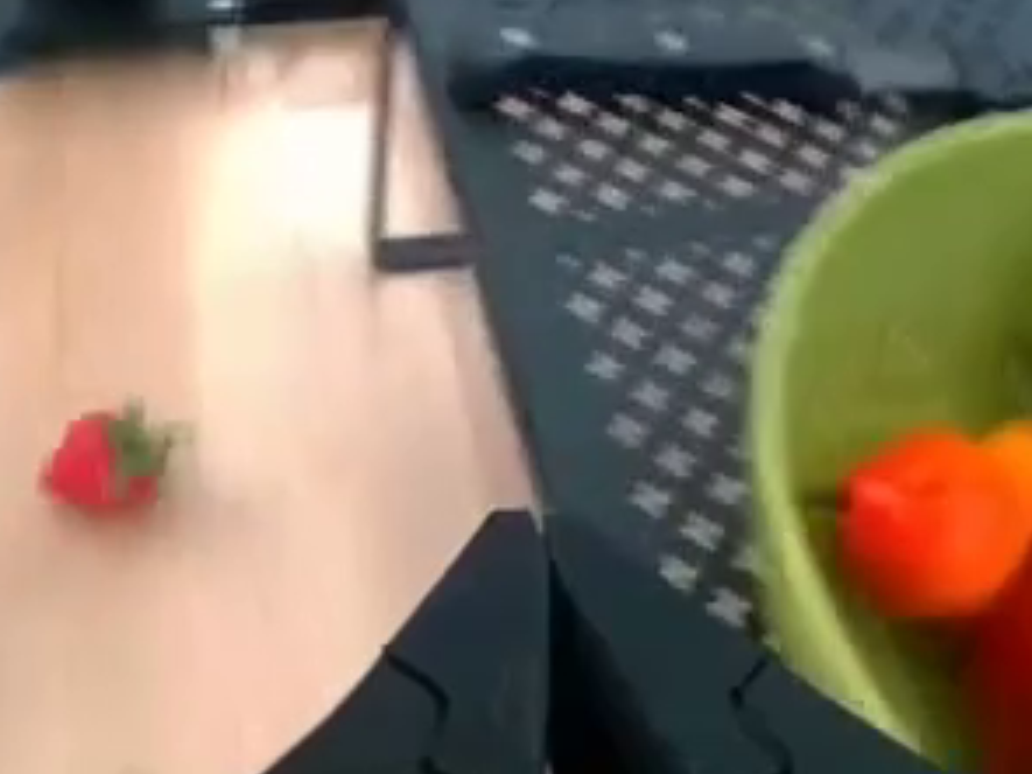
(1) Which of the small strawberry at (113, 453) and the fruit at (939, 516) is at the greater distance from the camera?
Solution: The small strawberry
